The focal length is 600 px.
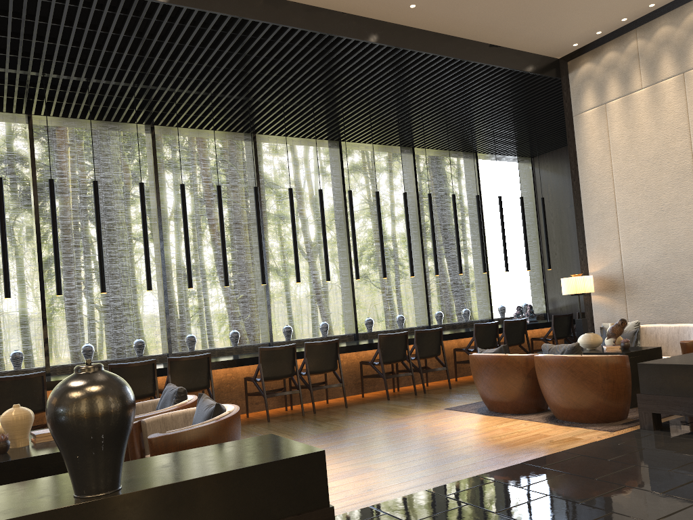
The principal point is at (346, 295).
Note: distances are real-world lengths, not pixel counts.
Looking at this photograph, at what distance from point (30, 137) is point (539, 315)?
9.29 meters

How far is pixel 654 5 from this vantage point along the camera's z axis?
657 centimetres

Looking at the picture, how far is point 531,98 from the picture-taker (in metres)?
8.52

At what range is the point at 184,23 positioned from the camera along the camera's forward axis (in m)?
5.65

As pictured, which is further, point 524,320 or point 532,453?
point 524,320

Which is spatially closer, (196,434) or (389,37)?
(196,434)

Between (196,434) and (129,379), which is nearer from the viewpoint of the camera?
(196,434)

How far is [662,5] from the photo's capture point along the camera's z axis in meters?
6.60

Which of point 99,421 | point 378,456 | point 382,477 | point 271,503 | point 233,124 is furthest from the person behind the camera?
point 233,124

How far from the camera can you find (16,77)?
6.39 m

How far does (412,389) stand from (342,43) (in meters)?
4.49

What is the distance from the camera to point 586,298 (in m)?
7.68

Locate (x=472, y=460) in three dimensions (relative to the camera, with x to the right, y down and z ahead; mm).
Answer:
(886, 1160, 4207)

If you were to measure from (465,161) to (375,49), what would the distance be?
212 inches

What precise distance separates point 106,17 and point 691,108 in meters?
6.10

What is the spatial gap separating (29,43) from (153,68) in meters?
1.31

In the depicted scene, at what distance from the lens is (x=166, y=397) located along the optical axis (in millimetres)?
4387

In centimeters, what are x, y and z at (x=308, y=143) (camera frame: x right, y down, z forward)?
(-61, -243, 955)

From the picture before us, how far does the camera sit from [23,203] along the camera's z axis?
24.3ft

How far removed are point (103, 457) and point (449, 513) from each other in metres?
1.82

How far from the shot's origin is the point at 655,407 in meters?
4.56

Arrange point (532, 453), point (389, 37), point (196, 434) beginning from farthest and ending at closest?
point (389, 37) → point (532, 453) → point (196, 434)

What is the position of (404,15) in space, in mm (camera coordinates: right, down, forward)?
(609, -2947, 6302)
